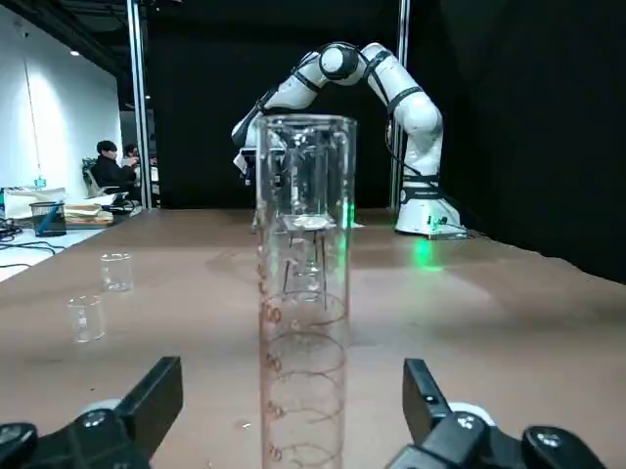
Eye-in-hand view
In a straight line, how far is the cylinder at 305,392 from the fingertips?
About 2.7 centimetres straight-line.
